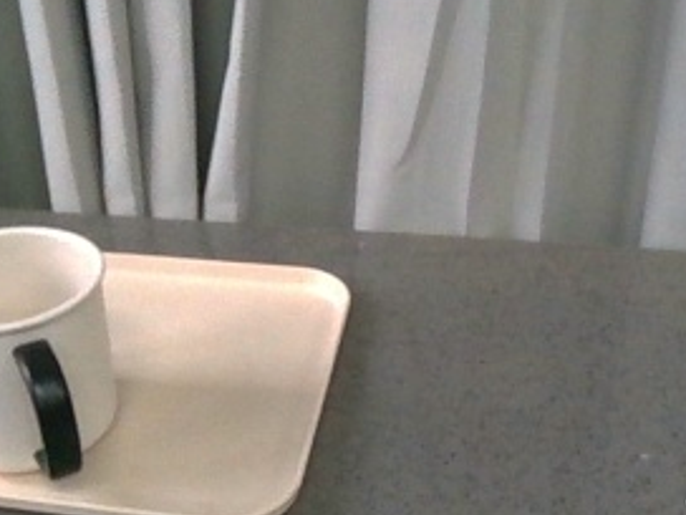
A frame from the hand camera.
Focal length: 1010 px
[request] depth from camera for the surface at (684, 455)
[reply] 19.0 inches
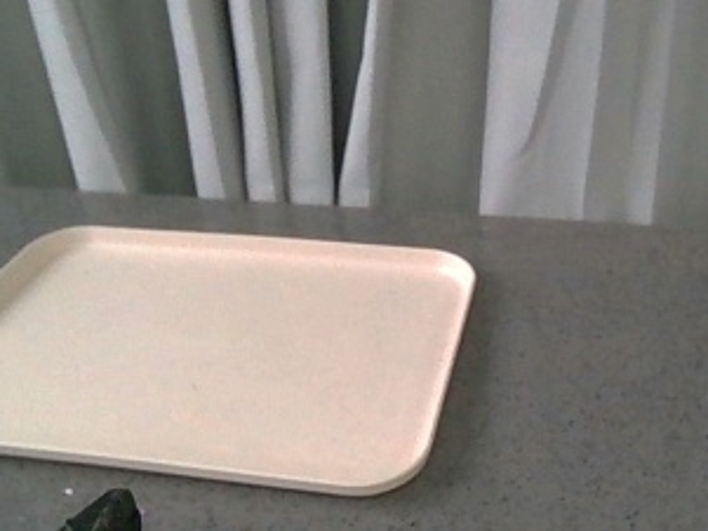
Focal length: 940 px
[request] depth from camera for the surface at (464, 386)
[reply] 20.1 inches
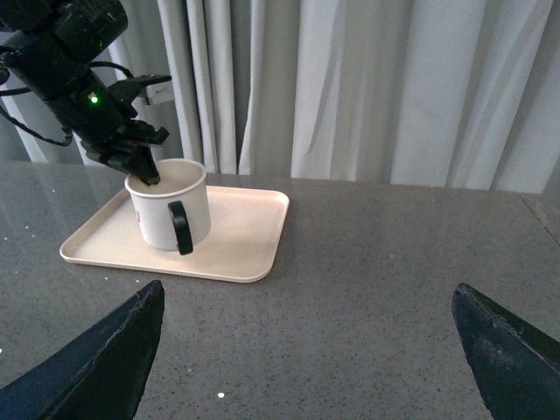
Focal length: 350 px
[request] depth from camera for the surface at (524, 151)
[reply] 23.0 inches
